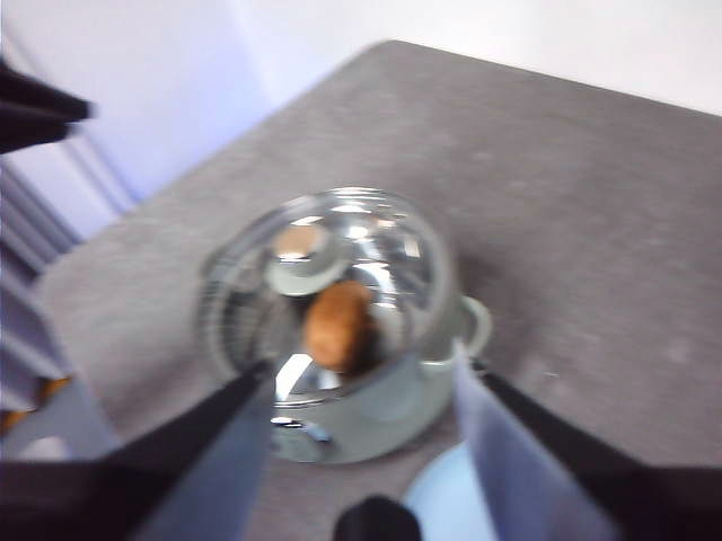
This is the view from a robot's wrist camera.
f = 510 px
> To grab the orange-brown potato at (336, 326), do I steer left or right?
Left.
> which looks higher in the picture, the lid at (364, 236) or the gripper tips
The lid at (364, 236).
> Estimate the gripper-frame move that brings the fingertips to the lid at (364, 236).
Left: 0.4 cm, down: 8.4 cm, forward: 38.3 cm.
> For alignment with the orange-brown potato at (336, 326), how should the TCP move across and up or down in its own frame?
Left: 2.9 cm, down: 14.2 cm.
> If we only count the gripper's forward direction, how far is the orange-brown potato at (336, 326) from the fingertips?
~29.4 cm.
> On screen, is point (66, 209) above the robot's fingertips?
Yes.
